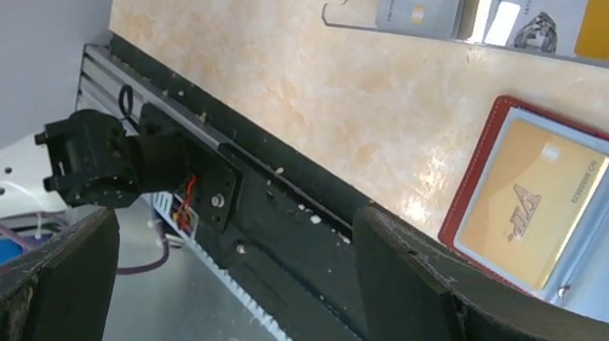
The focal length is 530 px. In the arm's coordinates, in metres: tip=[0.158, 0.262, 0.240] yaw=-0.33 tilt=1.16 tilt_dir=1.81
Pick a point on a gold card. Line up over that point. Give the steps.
Gold card: pixel (543, 171)
Spot straight below the gripper: (546, 184)
Error right in the picture ≈ -0.002 m
Error up in the picture ≈ 0.008 m
Picture right, in the arm's axes = (cos(yaw), sin(yaw)) = (cos(-0.33), sin(-0.33)) = (0.946, -0.324)
Picture up, in the arm's axes = (-sin(yaw), cos(yaw)) = (0.324, 0.946)
Move = error right × picture right + error up × picture up = -0.002 × (0.946, -0.324) + 0.008 × (0.324, 0.946) = (0.001, 0.008) m
New position = tip + move = (0.158, 0.262) + (0.001, 0.008) = (0.159, 0.270) m
Distance to move = √(0.001² + 0.008²) = 0.008 m
Lined up before moving (within 0.02 m)? 0.008 < 0.02, so yes
